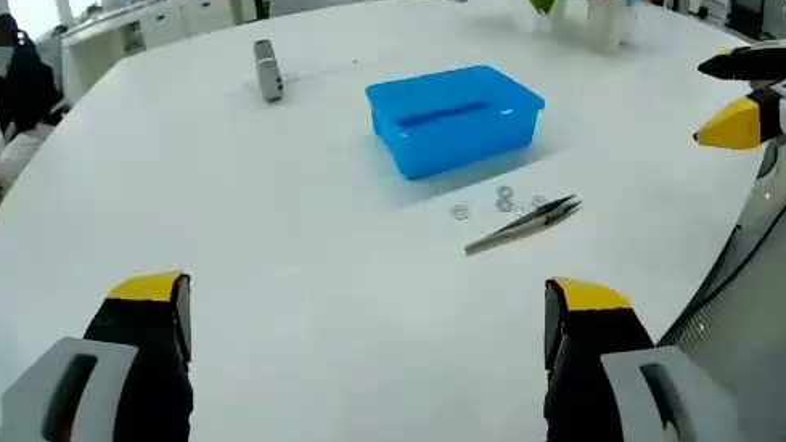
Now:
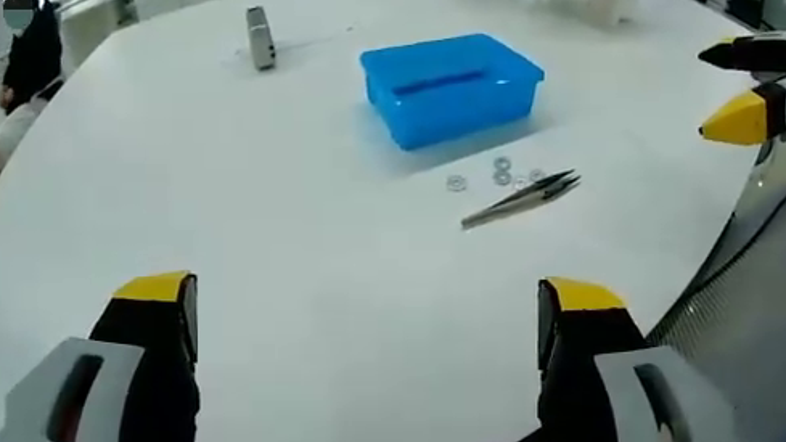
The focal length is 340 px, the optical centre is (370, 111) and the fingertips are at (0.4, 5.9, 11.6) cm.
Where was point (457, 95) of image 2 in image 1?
[460, 126]
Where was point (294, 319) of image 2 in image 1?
[299, 340]
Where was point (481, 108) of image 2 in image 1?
[484, 138]
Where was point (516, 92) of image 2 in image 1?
[518, 121]
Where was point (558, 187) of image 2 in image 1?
[560, 212]
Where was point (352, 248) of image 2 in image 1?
[358, 275]
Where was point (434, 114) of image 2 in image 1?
[439, 145]
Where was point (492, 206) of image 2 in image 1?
[494, 232]
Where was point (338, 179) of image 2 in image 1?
[344, 208]
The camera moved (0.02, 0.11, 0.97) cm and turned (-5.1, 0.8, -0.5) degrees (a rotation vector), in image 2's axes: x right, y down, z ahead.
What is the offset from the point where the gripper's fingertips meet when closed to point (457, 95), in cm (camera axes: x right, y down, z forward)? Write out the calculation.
Same point in image 1: (460, 126)
Lens distortion: small
Corrected for the turn = (460, 126) rotated by (5.1, -0.8, 0.5) degrees = (455, 96)
Disparity in x = 455 − 457 = -2 px, too small to triangulate
Depth by eye ≈ 29.4 cm
Right of the camera ≈ 7.7 cm
Down from the camera ≈ -1.5 cm
Offset = (right, down, depth) − fingertips = (7.7, -1.5, 29.4) − (0.4, 5.9, 11.6) = (7.3, -7.4, 17.8) cm
Between the fingers? no
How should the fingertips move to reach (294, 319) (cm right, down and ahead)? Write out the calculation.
Same point in image 1: (299, 340)
Lens distortion: too large to triangulate
Depth by eye ≈ 18.6 cm
Right of the camera ≈ -4.8 cm
Down from the camera ≈ 13.4 cm
Offset = (right, down, depth) − fingertips = (-4.8, 13.4, 18.6) − (0.4, 5.9, 11.6) = (-5.2, 7.5, 7.0) cm
Between the fingers? no
